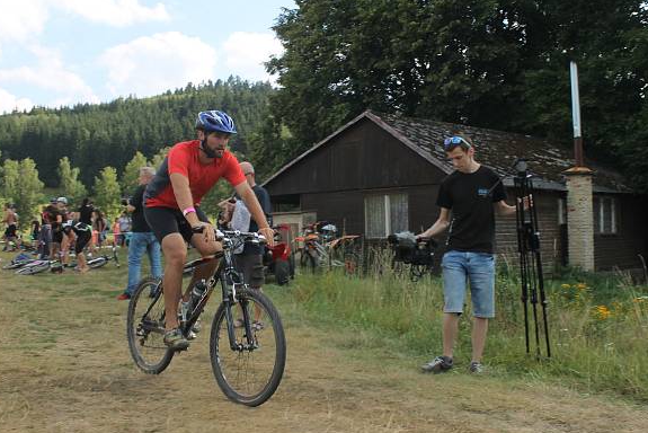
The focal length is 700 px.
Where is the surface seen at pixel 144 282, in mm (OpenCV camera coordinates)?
(-1606, 590, 6278)

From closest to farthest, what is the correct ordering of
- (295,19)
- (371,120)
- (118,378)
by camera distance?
(118,378), (371,120), (295,19)

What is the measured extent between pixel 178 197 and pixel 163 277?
2.73ft

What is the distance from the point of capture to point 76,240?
54.8 feet

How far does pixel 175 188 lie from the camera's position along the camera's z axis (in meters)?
5.13

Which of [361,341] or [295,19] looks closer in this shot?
[361,341]

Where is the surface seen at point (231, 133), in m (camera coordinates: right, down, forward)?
(-0.70, -0.63, 5.27)

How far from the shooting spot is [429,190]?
21384 millimetres

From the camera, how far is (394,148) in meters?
22.2

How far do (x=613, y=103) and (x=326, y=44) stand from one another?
1216 centimetres

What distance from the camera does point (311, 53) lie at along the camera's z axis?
3130cm

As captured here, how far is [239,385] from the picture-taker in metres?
5.01

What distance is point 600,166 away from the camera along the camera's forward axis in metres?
27.1

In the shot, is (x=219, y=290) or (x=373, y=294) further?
(x=373, y=294)

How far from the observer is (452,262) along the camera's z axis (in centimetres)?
632

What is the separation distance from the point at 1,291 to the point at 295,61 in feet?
68.7

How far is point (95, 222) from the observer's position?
21.9 metres

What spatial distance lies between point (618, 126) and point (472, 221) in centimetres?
2216

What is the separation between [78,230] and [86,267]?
1466 millimetres

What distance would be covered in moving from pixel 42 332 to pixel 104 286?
571 centimetres

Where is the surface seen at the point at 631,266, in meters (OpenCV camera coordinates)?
(12.15, 1.98, 27.56)

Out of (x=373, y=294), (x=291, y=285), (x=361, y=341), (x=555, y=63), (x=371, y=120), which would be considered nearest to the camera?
(x=361, y=341)

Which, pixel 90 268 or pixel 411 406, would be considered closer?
pixel 411 406
